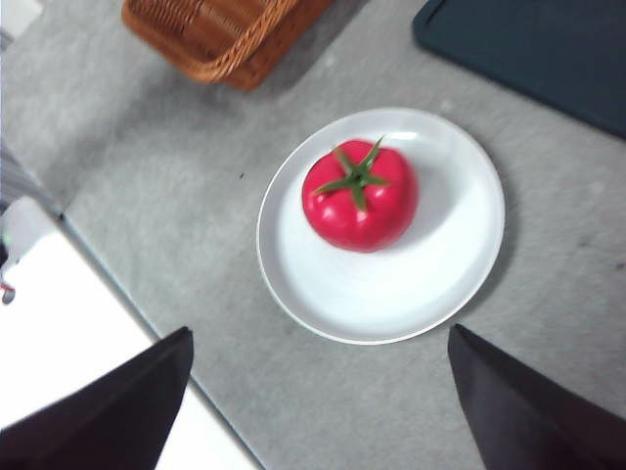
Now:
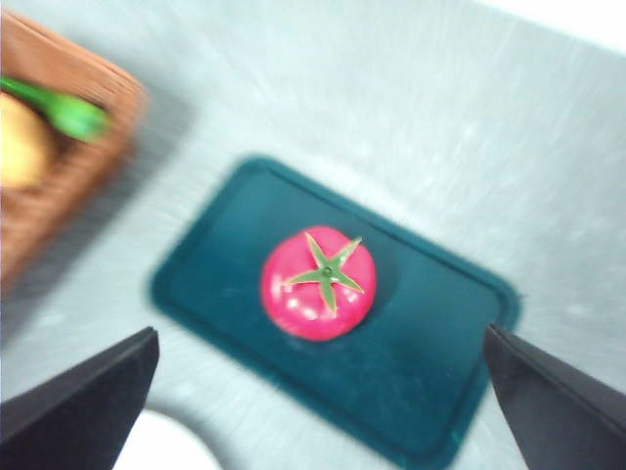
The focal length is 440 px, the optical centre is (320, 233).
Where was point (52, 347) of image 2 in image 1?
[326, 82]
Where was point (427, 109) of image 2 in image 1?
out of view
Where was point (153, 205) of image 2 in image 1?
out of view
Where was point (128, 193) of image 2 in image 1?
out of view
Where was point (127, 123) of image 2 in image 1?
out of view
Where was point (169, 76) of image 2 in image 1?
out of view
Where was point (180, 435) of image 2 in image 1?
[443, 132]
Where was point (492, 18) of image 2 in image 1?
out of view
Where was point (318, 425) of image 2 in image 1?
[590, 131]
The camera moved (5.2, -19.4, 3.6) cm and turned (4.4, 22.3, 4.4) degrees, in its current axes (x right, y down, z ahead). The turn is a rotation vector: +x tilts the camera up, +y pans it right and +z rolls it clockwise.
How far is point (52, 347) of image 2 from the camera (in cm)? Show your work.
Match in image 1: (326, 82)
Lens distortion: small
With the camera's turn undone = (326, 82) rotated by (-4.4, -22.3, -4.4) degrees = (137, 116)
Shift in y = 116 − 347 = -231 px
Pixels from centre = 116 − 233 = -117 px
Depth = (focal length × move down − pixels from centre × move ahead) / shift = (440 × (-19.4) − (-117) × 3.6) / (-231) = (-8536 − (-421.2)) / (-231) = -8114.8 / (-231) = 35.1 cm
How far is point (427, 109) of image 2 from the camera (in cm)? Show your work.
Match in image 1: out of view, so can't triangulate
Depth ≈ 43.1 cm
